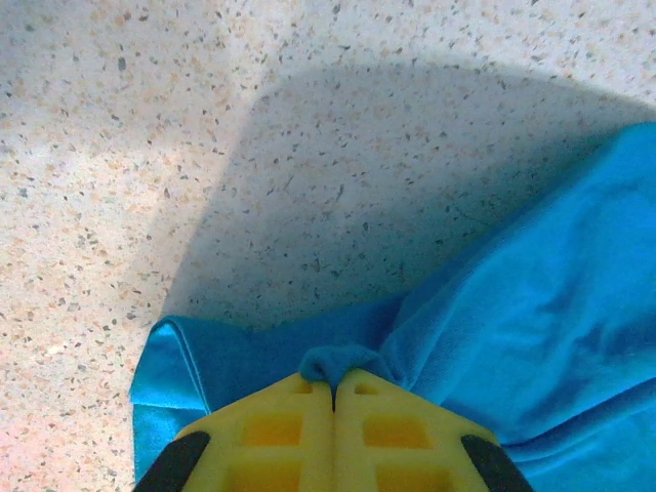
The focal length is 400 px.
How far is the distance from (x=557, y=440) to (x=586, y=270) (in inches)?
3.35

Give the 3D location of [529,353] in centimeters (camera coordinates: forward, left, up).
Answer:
(19.0, -9.6, -5.2)

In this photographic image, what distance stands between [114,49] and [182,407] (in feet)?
0.511

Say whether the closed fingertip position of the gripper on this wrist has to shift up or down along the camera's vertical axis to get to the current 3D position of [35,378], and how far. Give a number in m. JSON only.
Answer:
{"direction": "down", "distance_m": 0.026}

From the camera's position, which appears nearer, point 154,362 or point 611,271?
point 154,362

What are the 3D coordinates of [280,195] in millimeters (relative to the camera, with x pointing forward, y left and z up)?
(179, 21, 23)

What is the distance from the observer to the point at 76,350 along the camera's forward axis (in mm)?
178

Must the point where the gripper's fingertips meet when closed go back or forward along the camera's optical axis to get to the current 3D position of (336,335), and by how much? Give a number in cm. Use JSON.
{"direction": "forward", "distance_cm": 8.3}

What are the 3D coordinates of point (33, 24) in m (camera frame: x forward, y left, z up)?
(0.163, 0.122, 0.091)

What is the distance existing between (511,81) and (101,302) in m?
0.213

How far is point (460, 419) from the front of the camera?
67mm

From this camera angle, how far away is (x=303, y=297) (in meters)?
0.185

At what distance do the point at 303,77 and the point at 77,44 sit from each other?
96 mm

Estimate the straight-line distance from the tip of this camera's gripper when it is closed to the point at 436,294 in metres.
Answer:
0.092

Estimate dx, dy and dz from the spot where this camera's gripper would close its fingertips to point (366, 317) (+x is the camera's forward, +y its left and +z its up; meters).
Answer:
(0.086, -0.016, 0.002)

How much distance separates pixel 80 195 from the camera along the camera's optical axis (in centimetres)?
17.2

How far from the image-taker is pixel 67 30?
165 millimetres

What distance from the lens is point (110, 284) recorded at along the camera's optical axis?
0.579ft

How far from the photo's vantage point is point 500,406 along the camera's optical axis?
0.629 ft

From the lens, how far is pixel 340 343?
17.5cm

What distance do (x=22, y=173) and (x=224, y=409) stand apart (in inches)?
6.32

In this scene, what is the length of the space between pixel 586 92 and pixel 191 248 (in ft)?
0.652

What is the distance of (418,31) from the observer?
0.178m
